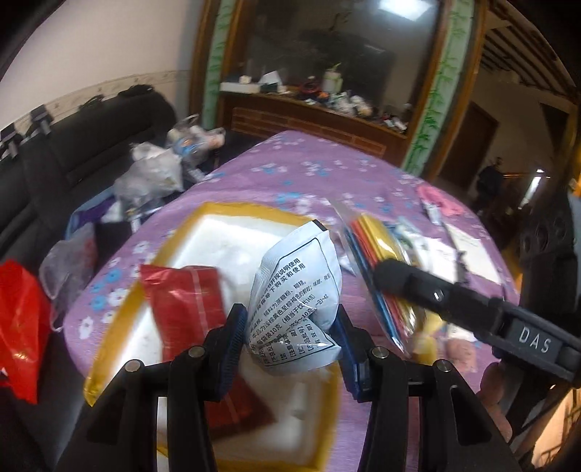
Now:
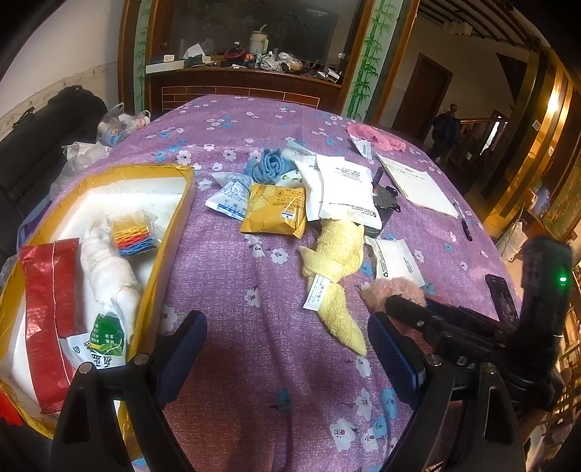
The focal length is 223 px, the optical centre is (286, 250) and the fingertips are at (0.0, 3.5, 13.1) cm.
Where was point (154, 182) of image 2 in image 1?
[284, 227]
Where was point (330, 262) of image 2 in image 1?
[431, 322]
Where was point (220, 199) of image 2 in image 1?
[349, 259]
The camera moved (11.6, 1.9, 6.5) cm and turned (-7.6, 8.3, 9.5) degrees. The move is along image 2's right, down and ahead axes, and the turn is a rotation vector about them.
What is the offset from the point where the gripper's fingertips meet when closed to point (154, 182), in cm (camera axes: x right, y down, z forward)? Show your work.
Same point in image 1: (284, 227)
Lens distortion: too large to triangulate
Depth: about 24.2 cm
Right of the camera: about -17.0 cm
Down from the camera: about -8.8 cm
From the fingertips = (right, down, depth) - fingertips = (-17.0, -8.8, 24.2) - (0.0, 3.5, 13.1) = (-17.0, -12.3, 11.1) cm
Would the fingertips close on that exact spot? no
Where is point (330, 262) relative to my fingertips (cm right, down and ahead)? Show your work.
Same point in image 1: (431, 322)
Lens distortion: too large to triangulate
Depth: about 19.7 cm
Right of the camera = (x - centre x) * depth / focal length = (330 - 286) * 19.7 / 223 = 3.9 cm
Down from the camera = (y - centre y) * depth / focal length = (262 - 250) * 19.7 / 223 = 1.1 cm
From the fingertips = (right, down, depth) - fingertips = (3.9, 1.1, 19.7) - (0.0, 3.5, 13.1) = (3.9, -2.4, 6.6) cm
Would the fingertips close on that exact spot? no
